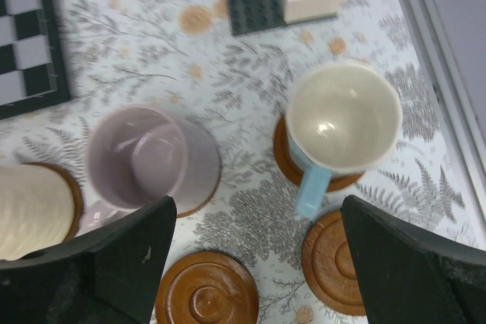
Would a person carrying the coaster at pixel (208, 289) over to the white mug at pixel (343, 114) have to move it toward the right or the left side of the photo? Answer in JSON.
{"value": "right"}
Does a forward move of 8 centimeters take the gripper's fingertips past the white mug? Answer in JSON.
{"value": false}
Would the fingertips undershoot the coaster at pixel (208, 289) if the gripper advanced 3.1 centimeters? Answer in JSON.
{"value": false}
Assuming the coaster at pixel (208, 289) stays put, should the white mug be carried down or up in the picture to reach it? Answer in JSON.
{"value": "down"}
